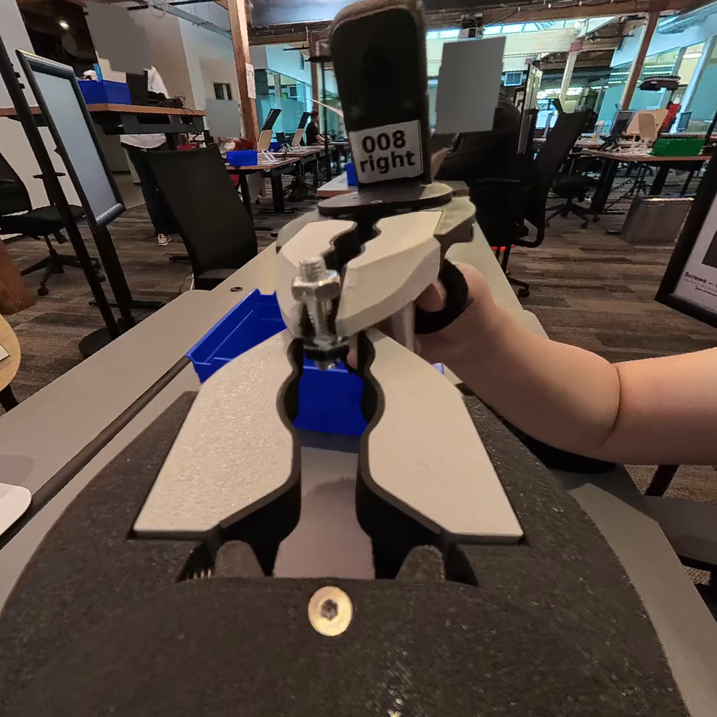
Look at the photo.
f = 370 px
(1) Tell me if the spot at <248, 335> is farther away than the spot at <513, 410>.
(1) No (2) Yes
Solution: 2
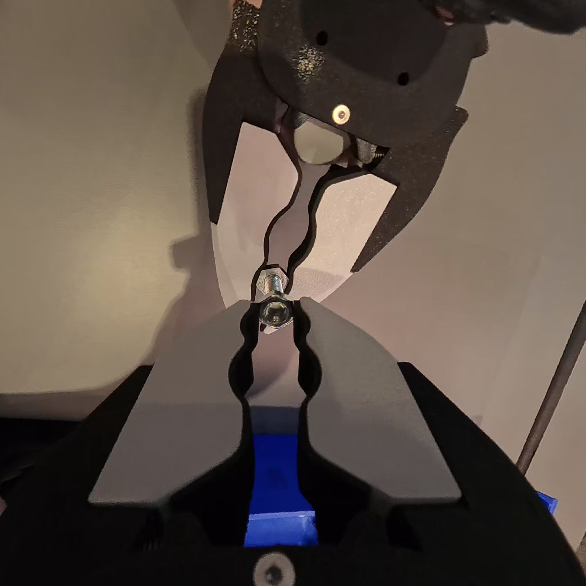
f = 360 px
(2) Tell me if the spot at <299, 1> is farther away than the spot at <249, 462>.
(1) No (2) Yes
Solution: 2
